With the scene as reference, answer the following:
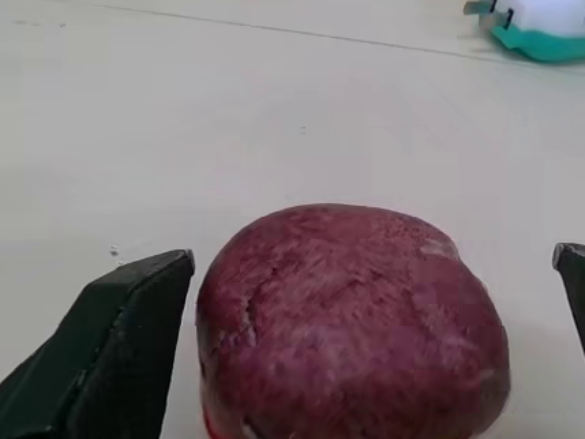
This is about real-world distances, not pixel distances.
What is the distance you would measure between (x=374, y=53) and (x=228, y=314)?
19.0cm

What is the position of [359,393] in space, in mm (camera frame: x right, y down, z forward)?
(10, 25, 76)

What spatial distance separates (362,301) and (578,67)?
230mm

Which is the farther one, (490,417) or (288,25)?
(288,25)

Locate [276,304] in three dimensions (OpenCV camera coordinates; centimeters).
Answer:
(-0.2, 1.3, 8.0)

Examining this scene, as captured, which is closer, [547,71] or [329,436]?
[329,436]

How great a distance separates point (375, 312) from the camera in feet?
0.253

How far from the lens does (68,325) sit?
70 mm

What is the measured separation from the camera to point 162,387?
3.17 inches

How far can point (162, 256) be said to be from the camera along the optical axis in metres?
0.089

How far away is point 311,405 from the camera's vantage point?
0.250 feet

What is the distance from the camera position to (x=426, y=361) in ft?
0.259

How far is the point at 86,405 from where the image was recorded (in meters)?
0.062

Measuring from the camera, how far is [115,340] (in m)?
0.068

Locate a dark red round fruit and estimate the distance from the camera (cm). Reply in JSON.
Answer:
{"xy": [355, 368], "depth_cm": 7.7}
